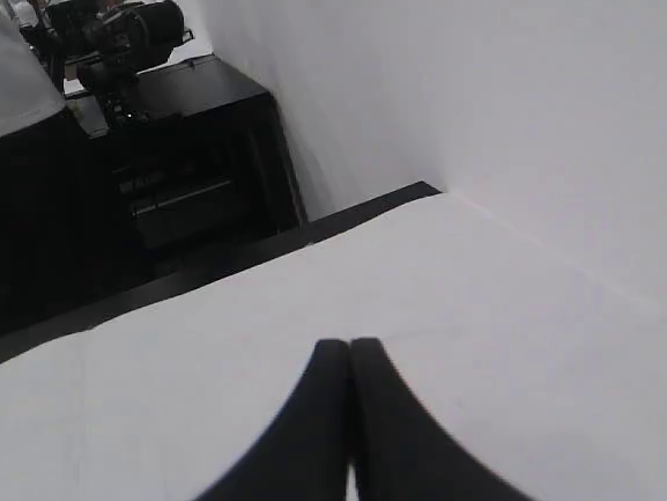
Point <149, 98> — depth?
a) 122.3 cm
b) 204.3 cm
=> a) 122.3 cm
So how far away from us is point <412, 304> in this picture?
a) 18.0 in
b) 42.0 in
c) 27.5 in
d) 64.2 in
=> a) 18.0 in
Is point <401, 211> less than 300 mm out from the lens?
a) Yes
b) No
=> b) No
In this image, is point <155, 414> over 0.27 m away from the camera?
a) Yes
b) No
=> a) Yes
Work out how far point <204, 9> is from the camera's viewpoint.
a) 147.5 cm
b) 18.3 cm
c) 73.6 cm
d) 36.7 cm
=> a) 147.5 cm
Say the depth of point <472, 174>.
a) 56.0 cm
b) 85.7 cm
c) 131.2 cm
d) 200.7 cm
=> a) 56.0 cm
